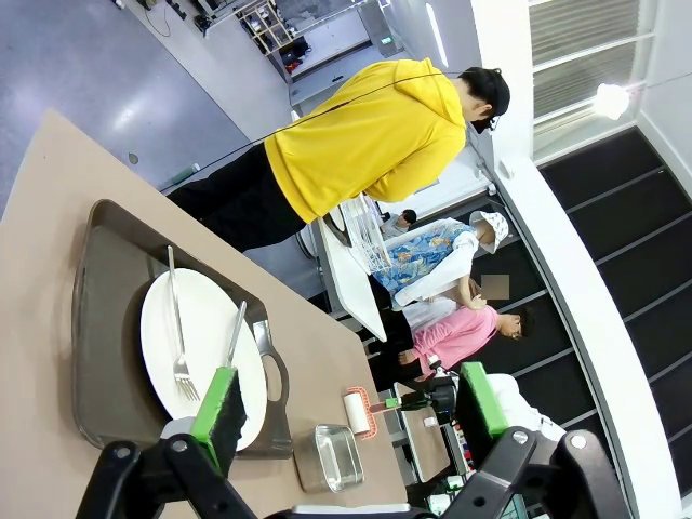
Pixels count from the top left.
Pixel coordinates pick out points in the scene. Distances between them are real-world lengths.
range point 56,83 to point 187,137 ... 1.12 meters
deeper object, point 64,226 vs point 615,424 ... point 615,424
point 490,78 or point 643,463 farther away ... point 643,463
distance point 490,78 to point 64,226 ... 1.29 meters
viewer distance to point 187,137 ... 2.42 meters
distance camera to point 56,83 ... 1.34 meters
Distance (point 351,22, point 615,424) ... 5.75 meters
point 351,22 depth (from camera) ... 4.77 meters
